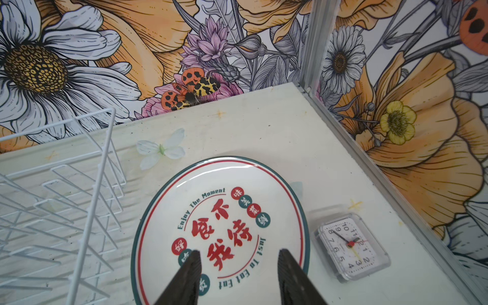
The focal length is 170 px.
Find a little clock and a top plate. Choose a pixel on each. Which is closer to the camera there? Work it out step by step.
Little clock: at (358, 255), depth: about 19.0 cm
Top plate: at (226, 210), depth: about 22.7 cm
Depths: 19.0 < 22.7
Answer: little clock
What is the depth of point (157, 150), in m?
0.35
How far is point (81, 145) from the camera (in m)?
0.38
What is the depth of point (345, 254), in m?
0.19
